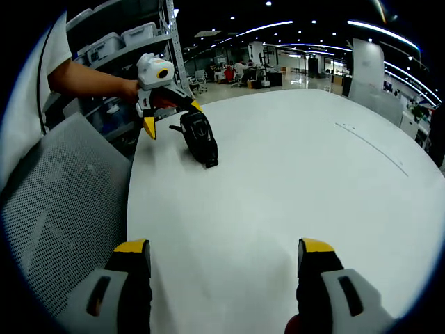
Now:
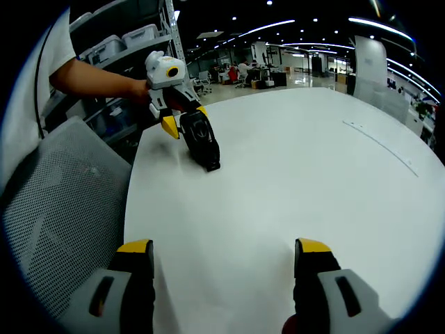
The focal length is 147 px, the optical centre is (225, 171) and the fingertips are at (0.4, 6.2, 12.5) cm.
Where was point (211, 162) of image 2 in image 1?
[210, 159]
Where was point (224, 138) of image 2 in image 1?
[221, 137]
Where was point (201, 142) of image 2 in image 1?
[201, 141]
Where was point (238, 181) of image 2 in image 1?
[235, 178]
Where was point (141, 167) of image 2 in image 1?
[140, 164]
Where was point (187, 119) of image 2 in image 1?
[188, 118]
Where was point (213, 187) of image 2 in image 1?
[212, 183]
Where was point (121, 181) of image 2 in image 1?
[122, 177]
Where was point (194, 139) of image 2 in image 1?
[194, 137]
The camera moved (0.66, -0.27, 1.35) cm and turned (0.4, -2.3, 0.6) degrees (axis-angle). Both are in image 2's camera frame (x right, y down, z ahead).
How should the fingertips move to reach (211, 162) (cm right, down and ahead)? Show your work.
In image 1: (210, 159)
Lens distortion: small
Corrected for the turn = (210, 159) rotated by (-0.4, 2.3, -0.6) degrees = (216, 160)
Disparity in x = 216 - 211 = 5 px, too small to triangulate
Estimated depth ≈ 23.6 cm
Right of the camera ≈ -2.2 cm
Down from the camera ≈ -1.6 cm
Offset = (right, down, depth) - fingertips = (-2.2, -1.6, 23.6) - (0.4, 6.2, 12.5) = (-2.6, -7.8, 11.1) cm
Would closing now pinch that exact spot? no
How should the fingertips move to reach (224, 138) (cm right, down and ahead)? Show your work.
In image 1: (221, 137)
Lens distortion: small
Corrected for the turn = (221, 137) rotated by (-0.4, 2.3, -0.6) degrees = (227, 138)
Disparity in x = 227 - 224 = 3 px, too small to triangulate
Estimated depth ≈ 31.6 cm
Right of the camera = (x - centre x) × depth / focal length = (224 - 225) × 31.6 / 147 = -0.2 cm
Down from the camera = (y - centre y) × depth / focal length = (138 - 171) × 31.6 / 147 = -7.1 cm
Offset = (right, down, depth) - fingertips = (-0.2, -7.1, 31.6) - (0.4, 6.2, 12.5) = (-0.6, -13.3, 19.1) cm
Would closing now pinch that exact spot? no
